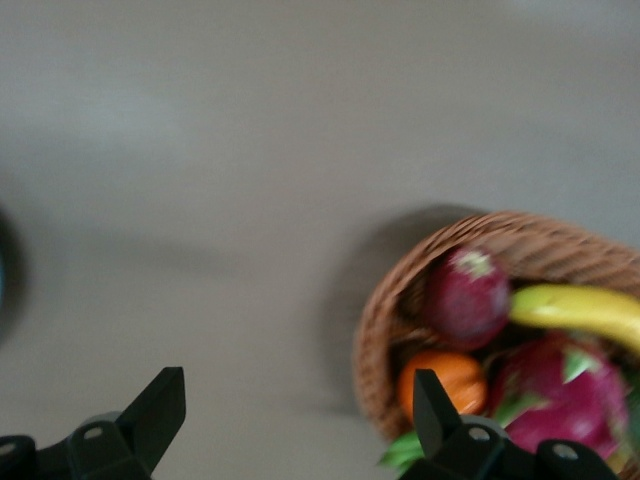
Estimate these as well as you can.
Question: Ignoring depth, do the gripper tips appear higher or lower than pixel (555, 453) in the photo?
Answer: Higher

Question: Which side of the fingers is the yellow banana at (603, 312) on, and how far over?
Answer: Right by 249 mm

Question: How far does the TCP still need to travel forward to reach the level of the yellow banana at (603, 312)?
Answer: 163 mm

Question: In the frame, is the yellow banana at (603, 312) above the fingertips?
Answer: Yes

